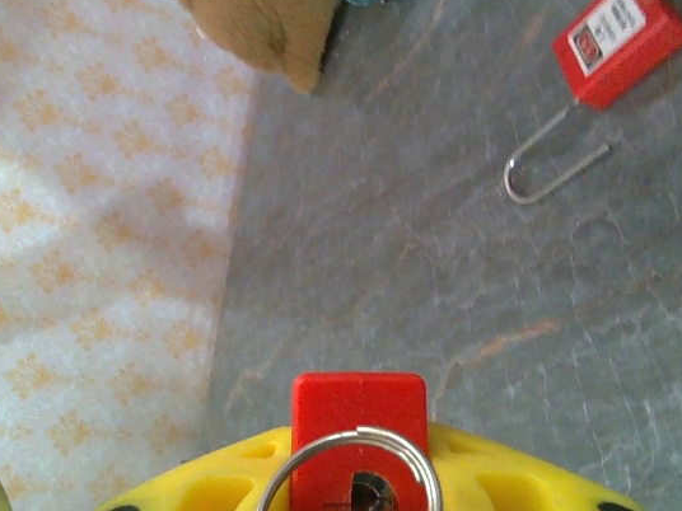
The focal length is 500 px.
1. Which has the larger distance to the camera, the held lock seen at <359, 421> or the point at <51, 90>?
point at <51, 90>
